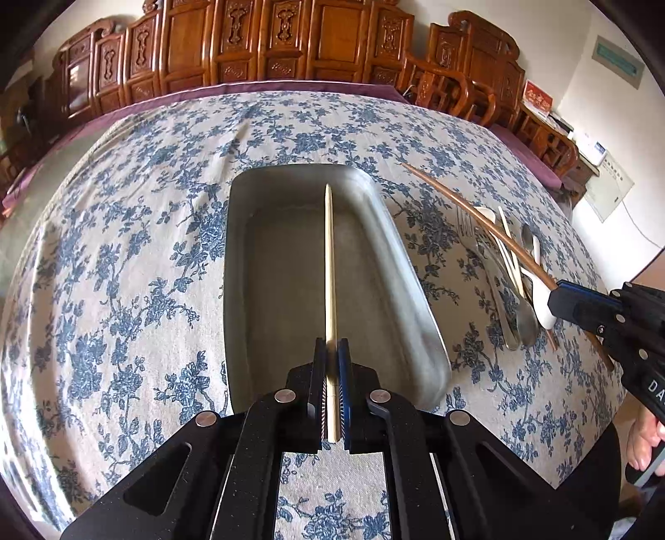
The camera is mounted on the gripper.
In camera coordinates, the pale chopstick at column 328, row 266 has a depth of 0.153 m.
In camera coordinates, the metal tray at column 374, row 257 has a depth of 0.231 m.
In camera coordinates, the spot at column 332, row 83 has a depth of 0.861 m.
In camera coordinates, the spot at column 501, row 157 has a depth of 0.468 m.
In camera coordinates, the spot at column 474, row 365 has a depth of 0.191 m.
